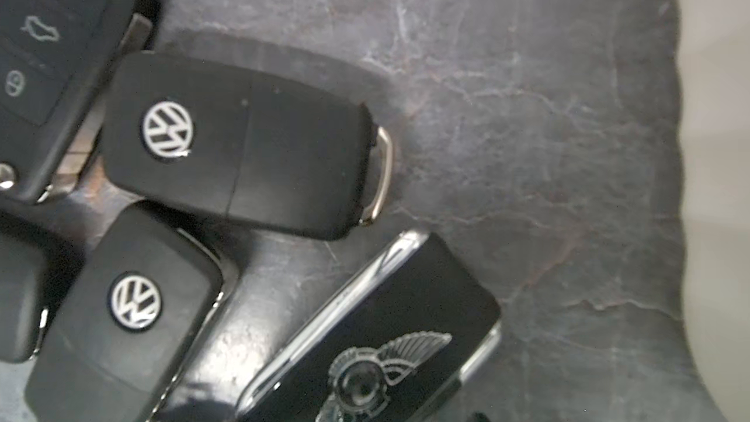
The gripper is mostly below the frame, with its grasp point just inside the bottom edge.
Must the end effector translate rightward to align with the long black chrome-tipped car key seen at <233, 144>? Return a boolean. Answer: False
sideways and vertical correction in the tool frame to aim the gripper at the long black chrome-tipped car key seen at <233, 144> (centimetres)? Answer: The sideways and vertical offset from the gripper's axis to the long black chrome-tipped car key seen at <233, 144> is 3 cm left and 6 cm up.
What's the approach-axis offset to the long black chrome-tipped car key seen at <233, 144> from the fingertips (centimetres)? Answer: The long black chrome-tipped car key seen at <233, 144> is 2 cm ahead.
